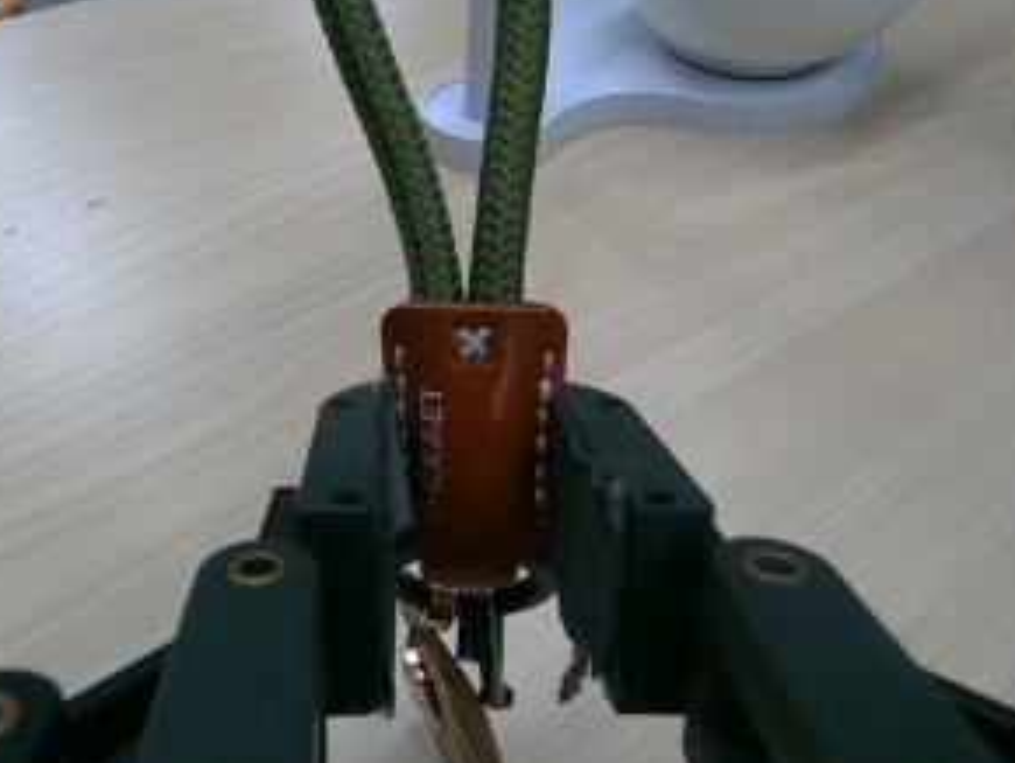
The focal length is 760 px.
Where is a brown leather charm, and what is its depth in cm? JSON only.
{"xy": [474, 355], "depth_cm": 9.5}
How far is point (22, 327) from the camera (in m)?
0.253
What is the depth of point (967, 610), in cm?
18.9
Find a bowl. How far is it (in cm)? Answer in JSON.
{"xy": [747, 22], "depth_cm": 30.5}
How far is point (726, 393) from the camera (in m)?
0.235
